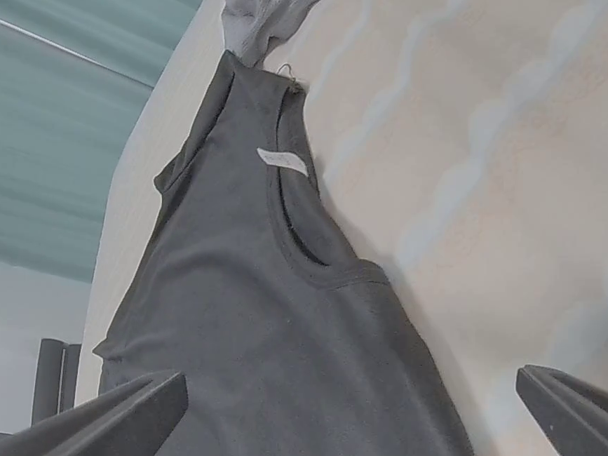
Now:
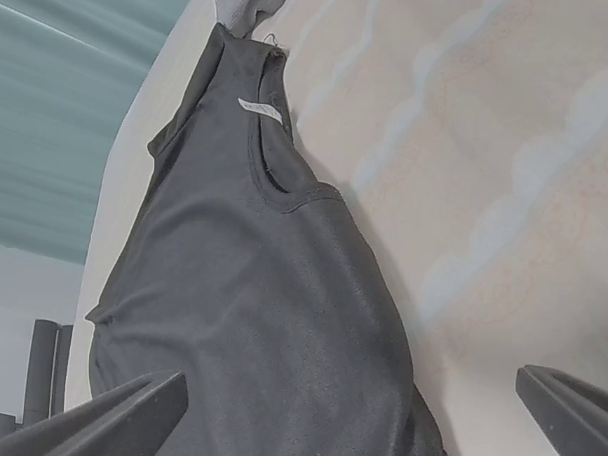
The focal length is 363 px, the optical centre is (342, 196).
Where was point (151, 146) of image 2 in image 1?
[157, 181]
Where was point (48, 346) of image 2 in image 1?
[54, 366]
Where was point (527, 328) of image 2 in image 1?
out of view
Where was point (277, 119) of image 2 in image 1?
[301, 171]
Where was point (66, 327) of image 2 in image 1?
[73, 347]
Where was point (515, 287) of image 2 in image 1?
hidden
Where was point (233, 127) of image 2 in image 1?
[249, 169]
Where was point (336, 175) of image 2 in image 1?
[376, 246]
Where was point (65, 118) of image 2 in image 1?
[69, 136]
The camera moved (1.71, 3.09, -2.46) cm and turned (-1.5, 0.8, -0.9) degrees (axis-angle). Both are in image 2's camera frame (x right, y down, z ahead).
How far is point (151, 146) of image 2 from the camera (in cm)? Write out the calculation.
Same point in image 1: (157, 181)
Lens distortion: too large to triangulate
Depth by eye ≈ 43.3 cm
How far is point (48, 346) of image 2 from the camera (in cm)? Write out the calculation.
Same point in image 1: (54, 366)
Lens distortion: too large to triangulate
Depth by eye ≈ 177.7 cm
